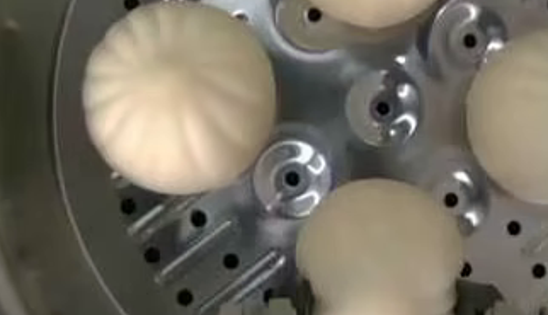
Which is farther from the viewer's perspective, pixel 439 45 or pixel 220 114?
pixel 439 45

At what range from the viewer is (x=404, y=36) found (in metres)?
0.251

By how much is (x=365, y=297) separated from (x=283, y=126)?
0.282 feet

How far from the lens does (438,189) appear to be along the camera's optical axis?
248 mm

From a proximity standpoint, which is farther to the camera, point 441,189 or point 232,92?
point 441,189

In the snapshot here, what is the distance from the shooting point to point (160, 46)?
0.683ft

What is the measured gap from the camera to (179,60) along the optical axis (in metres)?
0.206

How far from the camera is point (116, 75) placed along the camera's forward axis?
20.9 centimetres

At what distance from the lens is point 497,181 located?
232 millimetres

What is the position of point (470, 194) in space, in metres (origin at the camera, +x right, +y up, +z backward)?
(0.091, -0.017, -0.247)

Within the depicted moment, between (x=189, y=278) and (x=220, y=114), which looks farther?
(x=189, y=278)

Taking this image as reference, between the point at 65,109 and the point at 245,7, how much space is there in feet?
0.289

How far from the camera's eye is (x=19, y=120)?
22.2 cm

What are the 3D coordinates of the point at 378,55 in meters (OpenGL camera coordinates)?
(0.049, 0.047, -0.252)

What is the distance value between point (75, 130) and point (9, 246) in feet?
0.224

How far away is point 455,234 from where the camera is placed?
221 mm

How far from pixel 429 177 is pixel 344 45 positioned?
0.237 feet

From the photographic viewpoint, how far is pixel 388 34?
0.252m

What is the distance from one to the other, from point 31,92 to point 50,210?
46 millimetres

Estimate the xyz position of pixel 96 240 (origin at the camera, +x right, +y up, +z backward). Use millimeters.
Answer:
(-73, -35, -246)

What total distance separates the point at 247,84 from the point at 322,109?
0.051m
